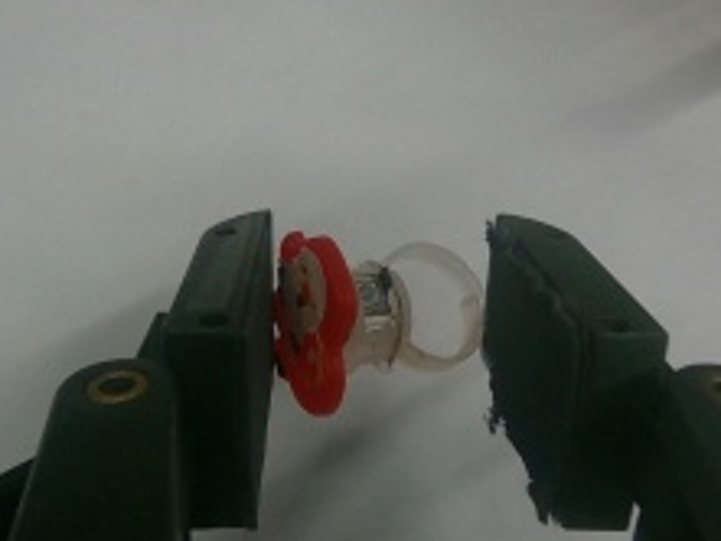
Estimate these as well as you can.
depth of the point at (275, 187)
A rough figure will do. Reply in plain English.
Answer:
That's 0.16 meters.
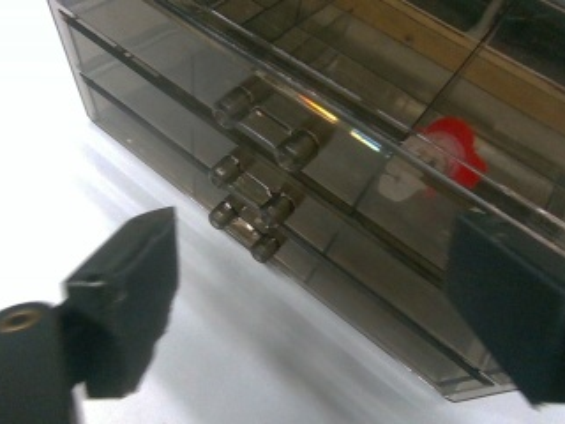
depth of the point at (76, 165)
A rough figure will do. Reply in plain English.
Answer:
That's 0.20 meters.
